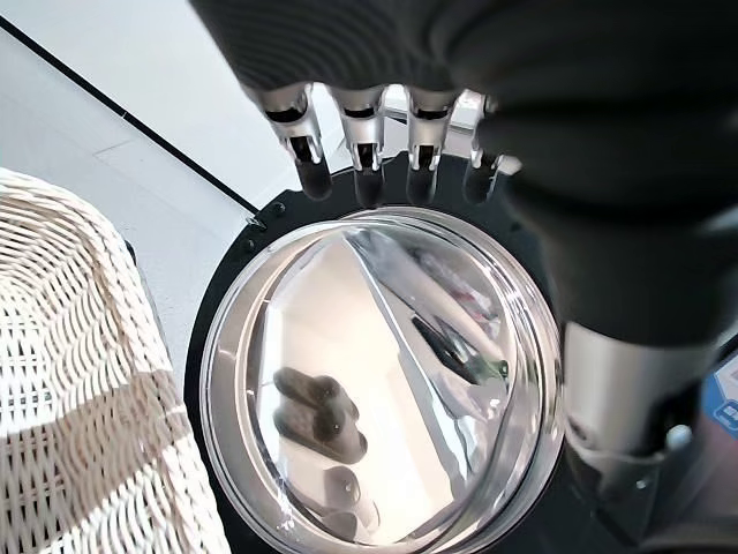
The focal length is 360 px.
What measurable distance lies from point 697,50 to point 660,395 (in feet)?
0.20

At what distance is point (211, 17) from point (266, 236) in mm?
330

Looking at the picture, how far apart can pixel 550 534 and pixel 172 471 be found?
0.26 meters

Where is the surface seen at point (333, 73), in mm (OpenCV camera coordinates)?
(-9, -48, 78)

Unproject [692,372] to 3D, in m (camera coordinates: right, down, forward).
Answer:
(0.060, 0.014, 0.069)

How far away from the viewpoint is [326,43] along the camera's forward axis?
7.1 cm

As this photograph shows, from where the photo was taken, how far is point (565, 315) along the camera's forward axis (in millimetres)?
76

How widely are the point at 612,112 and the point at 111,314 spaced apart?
0.929 feet

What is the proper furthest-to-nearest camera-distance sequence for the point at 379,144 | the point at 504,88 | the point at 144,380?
the point at 144,380 > the point at 379,144 > the point at 504,88

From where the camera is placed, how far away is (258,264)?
0.37 meters

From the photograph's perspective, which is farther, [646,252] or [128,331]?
[128,331]

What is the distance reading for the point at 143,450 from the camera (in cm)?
21.2

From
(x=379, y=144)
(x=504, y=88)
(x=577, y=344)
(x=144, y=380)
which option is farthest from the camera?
(x=144, y=380)

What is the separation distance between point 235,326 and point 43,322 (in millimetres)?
147

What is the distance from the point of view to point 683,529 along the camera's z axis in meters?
0.25

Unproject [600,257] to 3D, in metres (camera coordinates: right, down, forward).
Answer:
(0.038, -0.007, 0.062)

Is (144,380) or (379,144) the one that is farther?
(144,380)

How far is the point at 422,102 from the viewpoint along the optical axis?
0.12 metres

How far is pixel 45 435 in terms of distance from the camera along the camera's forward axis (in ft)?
0.77

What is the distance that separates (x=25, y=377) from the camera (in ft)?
0.77

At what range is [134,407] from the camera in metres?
0.22
